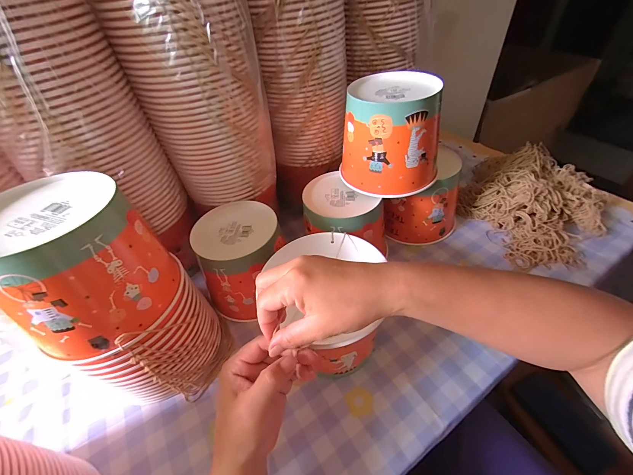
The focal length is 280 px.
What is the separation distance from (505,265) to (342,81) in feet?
1.388

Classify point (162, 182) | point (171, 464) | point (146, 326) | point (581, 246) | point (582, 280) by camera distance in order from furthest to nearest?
point (581, 246), point (582, 280), point (162, 182), point (171, 464), point (146, 326)

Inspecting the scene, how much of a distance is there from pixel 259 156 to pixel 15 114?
0.889ft

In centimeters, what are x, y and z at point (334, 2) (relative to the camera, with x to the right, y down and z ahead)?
(2.5, -32.6, 39.4)

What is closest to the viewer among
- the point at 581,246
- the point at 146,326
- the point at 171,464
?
the point at 146,326

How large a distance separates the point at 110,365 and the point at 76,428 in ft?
0.545

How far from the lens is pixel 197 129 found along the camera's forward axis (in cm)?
39.2

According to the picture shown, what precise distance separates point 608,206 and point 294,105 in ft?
2.187

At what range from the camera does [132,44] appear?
0.321m

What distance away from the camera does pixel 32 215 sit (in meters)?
0.274

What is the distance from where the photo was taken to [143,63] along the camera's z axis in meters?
0.330

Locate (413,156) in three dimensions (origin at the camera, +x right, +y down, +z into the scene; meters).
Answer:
(0.138, -0.115, 0.406)

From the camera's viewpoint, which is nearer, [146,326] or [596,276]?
[146,326]

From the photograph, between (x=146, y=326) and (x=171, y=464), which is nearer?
(x=146, y=326)

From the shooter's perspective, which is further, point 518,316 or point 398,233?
point 398,233

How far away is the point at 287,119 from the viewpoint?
0.486 meters

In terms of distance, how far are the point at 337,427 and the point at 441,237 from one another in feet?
1.237

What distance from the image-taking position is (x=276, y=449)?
1.112ft

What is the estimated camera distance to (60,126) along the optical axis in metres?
0.309

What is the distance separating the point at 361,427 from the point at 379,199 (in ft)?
1.016

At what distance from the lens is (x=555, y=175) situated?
60.2 centimetres

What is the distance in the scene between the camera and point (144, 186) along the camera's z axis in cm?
39.5

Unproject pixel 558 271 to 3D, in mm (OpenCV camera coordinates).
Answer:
(410, 57, 481)
